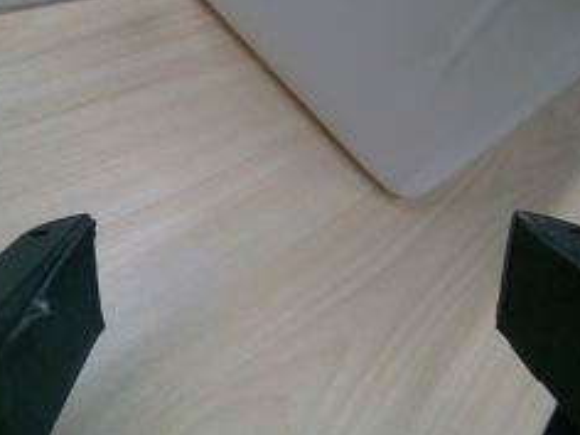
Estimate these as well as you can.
Question: Let me know the depth of the tub at pixel x=426, y=40.
a) 14.0cm
b) 20.3cm
c) 29.3cm
Answer: b

Question: The point at x=215, y=212 vs the point at x=308, y=119, which is nearer the lens?
a) the point at x=215, y=212
b) the point at x=308, y=119
Answer: a

Question: How far is the point at x=207, y=148 from where the picture was taken?
a) 21.7cm
b) 34.4cm
c) 13.7cm
Answer: a

Question: How far would I have to move to get from the tub at pixel x=426, y=40 to the point at x=133, y=20 in a straight line?
a) 13.0cm
b) 2.8cm
c) 28.2cm
d) 6.0cm
Answer: a

Question: Which of these is closer to the viewer: the point at x=124, y=229 or the point at x=337, y=153?
a) the point at x=124, y=229
b) the point at x=337, y=153
Answer: a

